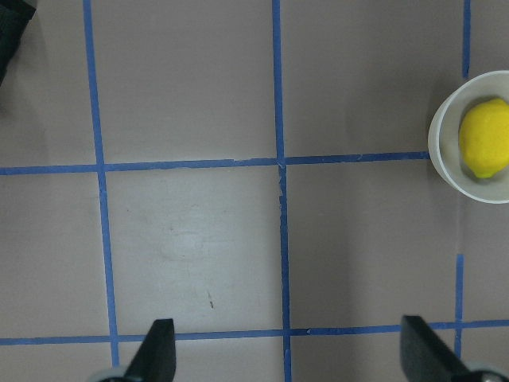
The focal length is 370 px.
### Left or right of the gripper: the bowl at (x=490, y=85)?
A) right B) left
A)

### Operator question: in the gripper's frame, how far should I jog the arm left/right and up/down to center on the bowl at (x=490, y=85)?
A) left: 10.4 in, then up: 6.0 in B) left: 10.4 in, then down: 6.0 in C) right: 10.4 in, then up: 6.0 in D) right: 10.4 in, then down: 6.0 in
C)

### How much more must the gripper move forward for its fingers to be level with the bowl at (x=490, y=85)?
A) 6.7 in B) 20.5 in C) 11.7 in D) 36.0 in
C)

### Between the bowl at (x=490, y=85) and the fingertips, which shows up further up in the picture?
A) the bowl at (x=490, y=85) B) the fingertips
A)

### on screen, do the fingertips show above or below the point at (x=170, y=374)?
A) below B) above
B)

